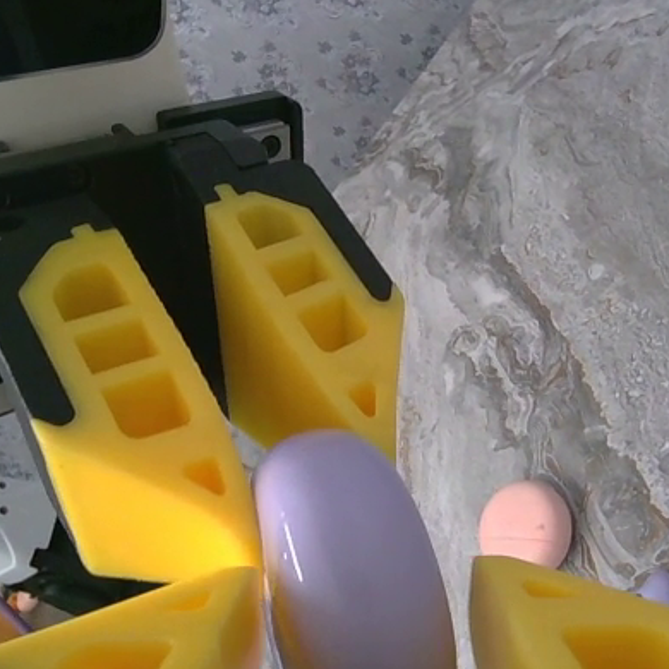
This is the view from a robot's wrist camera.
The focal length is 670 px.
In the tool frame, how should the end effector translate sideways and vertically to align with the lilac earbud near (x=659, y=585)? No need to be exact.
It's 12 centimetres to the right and 14 centimetres down.
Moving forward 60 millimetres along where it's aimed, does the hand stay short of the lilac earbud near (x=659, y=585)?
Yep.
